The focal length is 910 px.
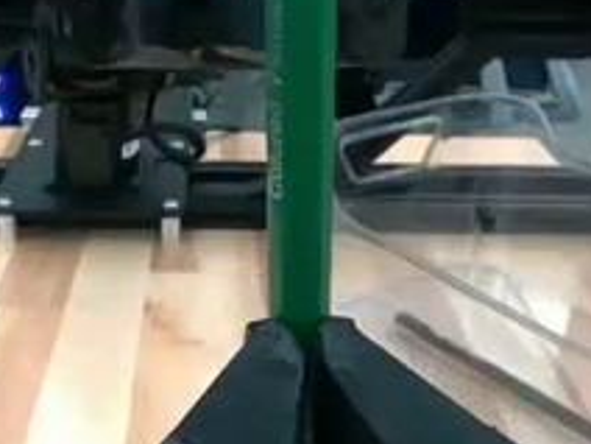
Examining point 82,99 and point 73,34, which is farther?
point 82,99

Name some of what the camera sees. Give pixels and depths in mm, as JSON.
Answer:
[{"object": "green pencil", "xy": [296, 29], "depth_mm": 96}]

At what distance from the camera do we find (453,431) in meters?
0.076

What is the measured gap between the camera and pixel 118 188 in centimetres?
60.2

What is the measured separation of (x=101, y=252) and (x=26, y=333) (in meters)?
0.102

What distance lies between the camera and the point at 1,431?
1.331 feet

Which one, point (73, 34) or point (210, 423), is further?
point (73, 34)

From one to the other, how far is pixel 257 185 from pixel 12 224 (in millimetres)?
168

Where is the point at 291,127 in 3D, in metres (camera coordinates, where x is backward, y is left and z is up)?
(-0.099, 0.001, 0.010)

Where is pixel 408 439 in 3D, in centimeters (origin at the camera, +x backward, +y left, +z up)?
(-7.5, -0.9, -1.8)

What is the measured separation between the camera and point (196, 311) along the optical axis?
0.515m

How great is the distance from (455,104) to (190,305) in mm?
200

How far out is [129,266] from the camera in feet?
1.822

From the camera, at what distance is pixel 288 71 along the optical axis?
0.097 metres

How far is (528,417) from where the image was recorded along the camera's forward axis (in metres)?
0.434

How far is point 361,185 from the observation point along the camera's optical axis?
0.520 metres

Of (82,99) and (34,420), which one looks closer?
(34,420)

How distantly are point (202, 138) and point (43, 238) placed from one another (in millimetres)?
130
